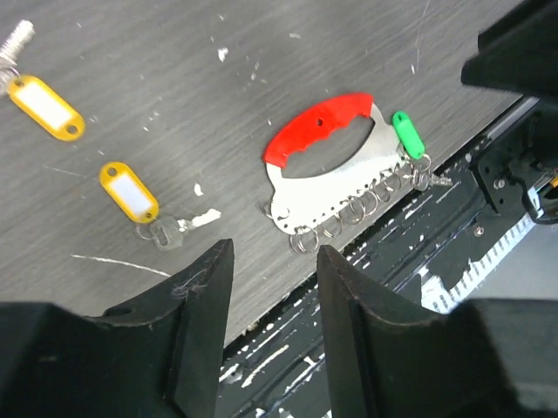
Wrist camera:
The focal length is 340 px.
<question>Of the yellow key near <30, 93> or the green-tagged key near <404, 126>, which one would someone be wrong to call the one on the right in this photo?</question>
<answer>the yellow key</answer>
<question>If the gripper is at the image centre, which way, left or right, must it move in the image to reach the green-tagged key near <404, 126>?</question>
<answer>right</answer>
<question>In a nearest-first ordering of the green-tagged key near <404, 126> and the yellow key near <30, 93> by distance from the camera, would placing the yellow key near <30, 93> second be wrong or correct?</question>
<answer>wrong</answer>
<question>If the arm drove the camera straight at either of the green-tagged key near <404, 126> or the yellow key near <30, 93> at the same speed, which would leave less time to stop before impact?</question>
<answer>the yellow key</answer>
